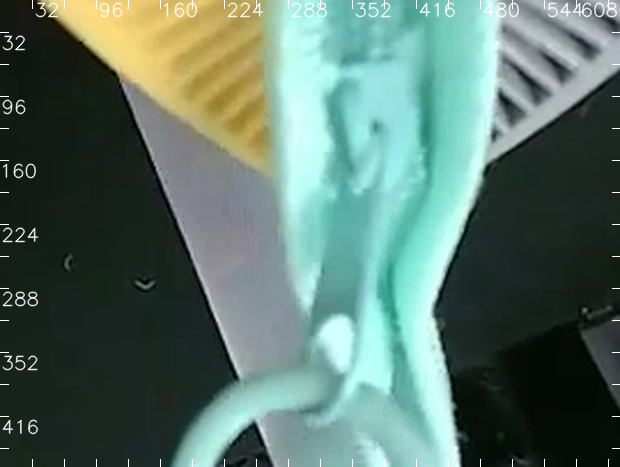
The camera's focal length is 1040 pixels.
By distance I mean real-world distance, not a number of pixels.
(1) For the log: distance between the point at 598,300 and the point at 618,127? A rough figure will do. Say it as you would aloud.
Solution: eleven centimetres
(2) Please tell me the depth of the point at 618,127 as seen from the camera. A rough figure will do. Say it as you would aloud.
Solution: forty-one centimetres
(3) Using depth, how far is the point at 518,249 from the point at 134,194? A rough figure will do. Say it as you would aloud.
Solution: seventeen centimetres
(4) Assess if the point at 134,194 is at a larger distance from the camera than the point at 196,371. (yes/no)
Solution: no
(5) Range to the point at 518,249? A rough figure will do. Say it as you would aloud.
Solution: forty-five centimetres
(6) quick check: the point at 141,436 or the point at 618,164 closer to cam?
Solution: the point at 618,164
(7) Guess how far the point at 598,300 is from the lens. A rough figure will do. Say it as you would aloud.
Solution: forty-nine centimetres
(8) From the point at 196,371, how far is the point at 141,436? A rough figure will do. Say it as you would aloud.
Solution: six centimetres
